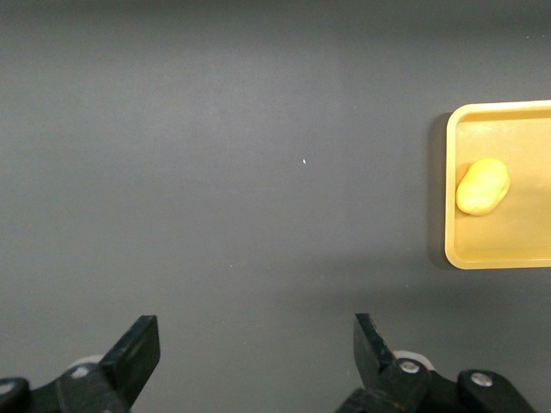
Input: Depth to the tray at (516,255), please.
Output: About 55 cm.
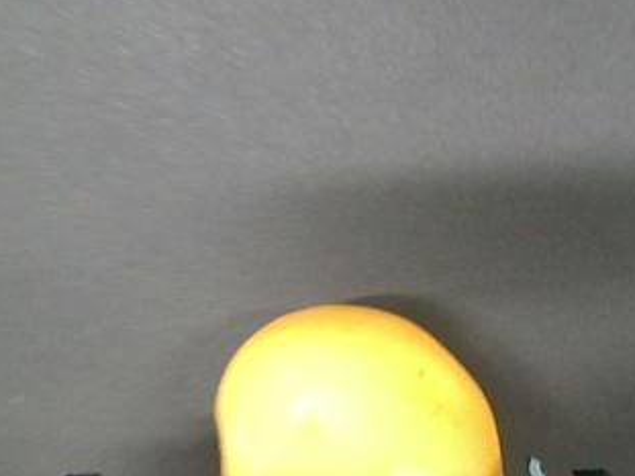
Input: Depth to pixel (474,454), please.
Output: About 15 cm.
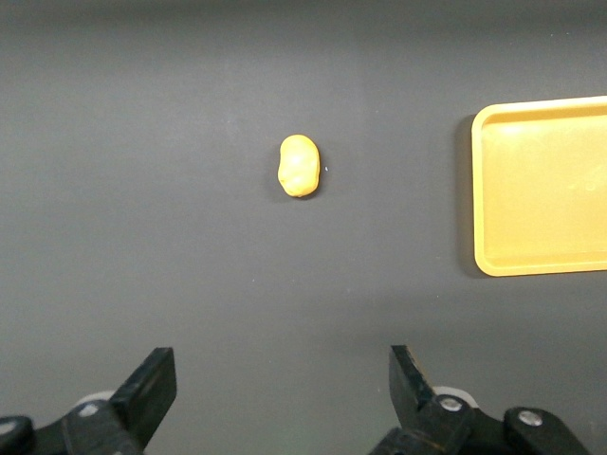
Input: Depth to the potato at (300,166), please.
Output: About 55 cm.
